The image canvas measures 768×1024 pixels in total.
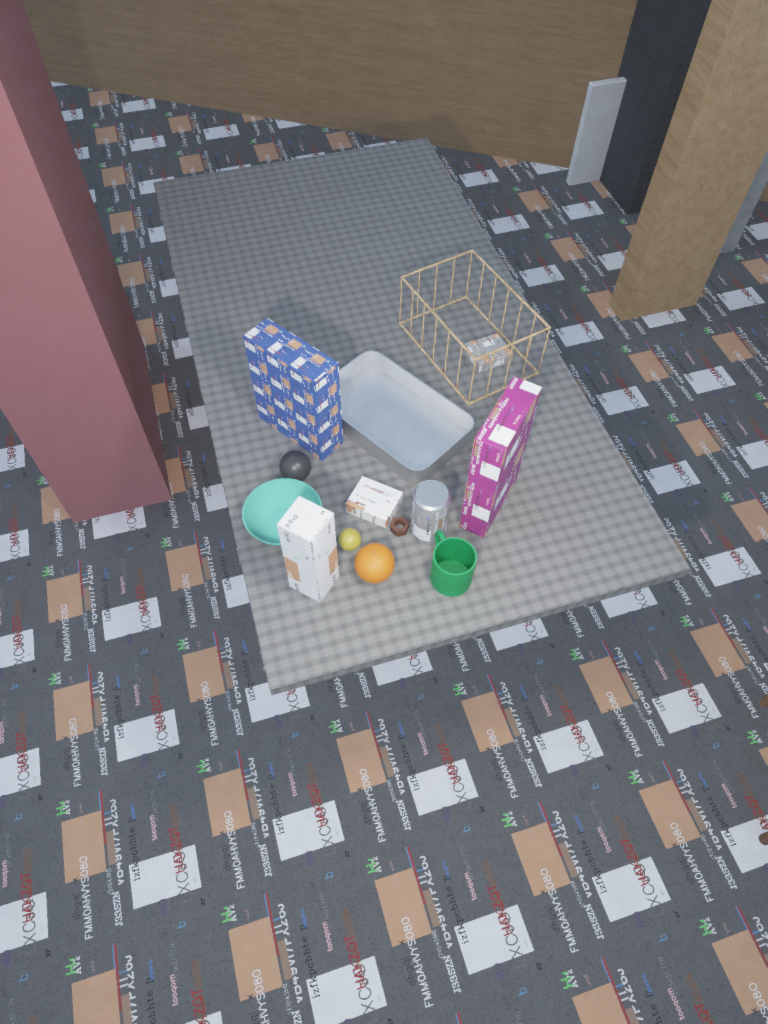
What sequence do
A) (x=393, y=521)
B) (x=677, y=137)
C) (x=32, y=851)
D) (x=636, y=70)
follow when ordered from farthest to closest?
(x=636, y=70) > (x=677, y=137) > (x=32, y=851) > (x=393, y=521)

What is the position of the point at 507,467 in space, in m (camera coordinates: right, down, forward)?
(0.214, -0.077, 1.269)

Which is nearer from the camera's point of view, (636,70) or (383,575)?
(383,575)

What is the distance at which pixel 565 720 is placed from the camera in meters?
2.085

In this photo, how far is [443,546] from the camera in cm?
130.2

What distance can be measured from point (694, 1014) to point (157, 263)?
124.82 inches

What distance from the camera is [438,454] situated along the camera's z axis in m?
1.489

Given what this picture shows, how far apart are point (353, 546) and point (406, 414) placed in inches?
13.99

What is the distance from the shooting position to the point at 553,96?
131.62 inches

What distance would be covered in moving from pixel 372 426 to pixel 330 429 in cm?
12.7

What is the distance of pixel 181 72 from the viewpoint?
3.746 metres

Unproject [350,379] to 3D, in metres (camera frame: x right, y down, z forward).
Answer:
(-0.073, -0.289, 1.600)

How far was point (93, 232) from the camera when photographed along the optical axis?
2168 mm

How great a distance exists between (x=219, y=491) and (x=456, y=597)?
4.591ft

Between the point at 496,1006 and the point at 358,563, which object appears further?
the point at 496,1006

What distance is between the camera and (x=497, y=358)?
5.270 ft

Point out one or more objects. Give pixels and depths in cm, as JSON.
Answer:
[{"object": "ball", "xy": [349, 539], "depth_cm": 133.2}, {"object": "tray", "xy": [400, 418], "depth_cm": 154.0}]

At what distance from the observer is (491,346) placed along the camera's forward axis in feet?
5.336
